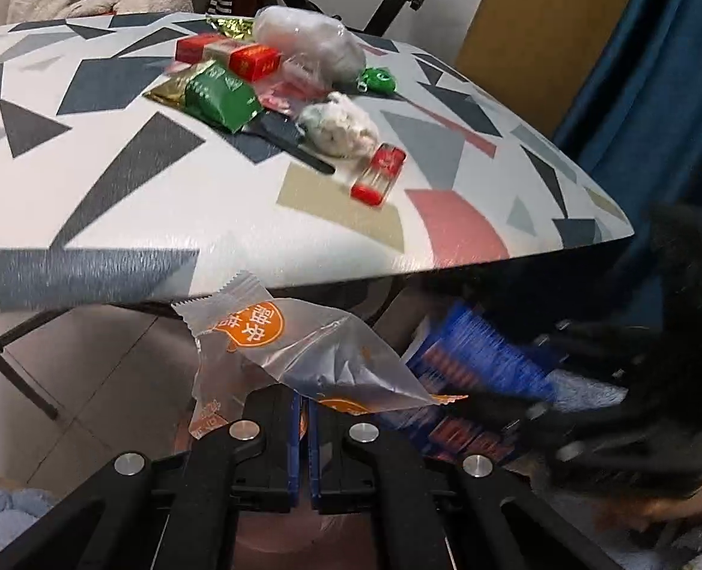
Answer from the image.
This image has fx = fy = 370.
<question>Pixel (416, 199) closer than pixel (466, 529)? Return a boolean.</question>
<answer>false</answer>
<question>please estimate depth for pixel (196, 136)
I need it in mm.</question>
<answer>~238 mm</answer>
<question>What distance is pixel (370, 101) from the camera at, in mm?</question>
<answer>~374 mm</answer>
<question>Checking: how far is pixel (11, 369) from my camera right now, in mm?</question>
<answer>~316 mm</answer>
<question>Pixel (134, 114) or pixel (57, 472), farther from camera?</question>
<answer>pixel (57, 472)</answer>
